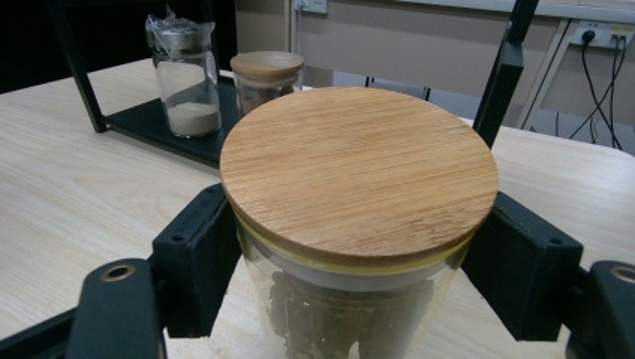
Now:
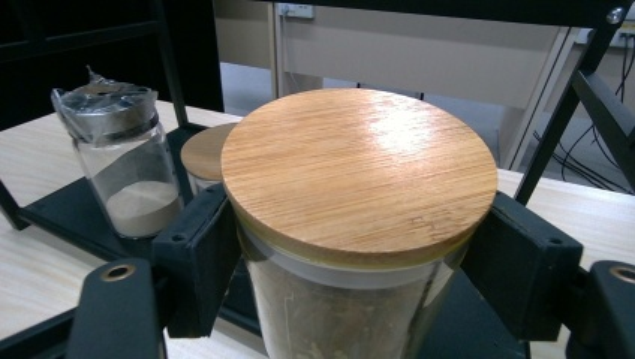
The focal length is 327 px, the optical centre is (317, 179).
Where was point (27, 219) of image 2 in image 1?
[108, 124]
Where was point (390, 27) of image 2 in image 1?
[398, 24]
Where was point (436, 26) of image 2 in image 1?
[441, 24]
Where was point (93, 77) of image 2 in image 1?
[170, 13]
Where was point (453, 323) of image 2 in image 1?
hidden
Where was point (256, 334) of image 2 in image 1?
hidden
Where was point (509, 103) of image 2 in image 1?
hidden
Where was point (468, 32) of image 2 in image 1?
[470, 31]
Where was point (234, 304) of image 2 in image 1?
hidden
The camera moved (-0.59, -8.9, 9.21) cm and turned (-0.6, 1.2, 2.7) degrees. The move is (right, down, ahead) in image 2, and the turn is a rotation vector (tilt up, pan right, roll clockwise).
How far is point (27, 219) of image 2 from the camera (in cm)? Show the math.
Match in image 1: (108, 124)
Lens distortion: small
With the camera's turn undone = (108, 124) rotated by (0.6, -1.2, -2.7) degrees = (95, 130)
Shift in y = 130 - 219 = -89 px
Pixels from centre = 130 - 179 = -49 px
Depth = (focal length * move down - pixels from centre * move ahead) / shift = (327 * (-8.9) - (-49) * 9.21) / (-89) = (-2910.3 - (-451.29)) / (-89) = -2459.01 / (-89) = 27.6 cm
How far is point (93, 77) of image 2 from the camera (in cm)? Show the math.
Match in image 1: (170, 13)
Lens distortion: small
With the camera's turn undone = (170, 13) rotated by (0.6, -1.2, -2.7) degrees = (153, 14)
Shift in y = 14 - 77 = -63 px
Pixels from centre = 14 - 179 = -165 px
Depth = (focal length * move down - pixels from centre * move ahead) / shift = (327 * (-8.9) - (-165) * 9.21) / (-63) = (-2910.3 - (-1519.65)) / (-63) = -1390.65 / (-63) = 22.1 cm
